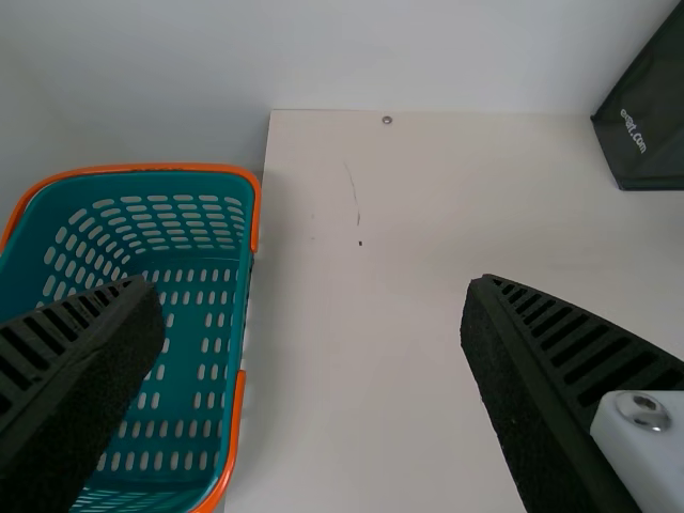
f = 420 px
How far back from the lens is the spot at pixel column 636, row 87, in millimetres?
527
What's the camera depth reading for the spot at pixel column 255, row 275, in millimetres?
488
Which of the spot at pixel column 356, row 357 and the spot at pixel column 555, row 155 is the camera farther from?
spot at pixel column 555, row 155
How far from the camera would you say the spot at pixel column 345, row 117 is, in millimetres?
609
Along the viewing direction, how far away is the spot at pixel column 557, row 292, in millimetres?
482
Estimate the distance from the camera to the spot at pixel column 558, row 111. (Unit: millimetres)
616
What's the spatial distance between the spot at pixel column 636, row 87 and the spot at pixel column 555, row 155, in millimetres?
121
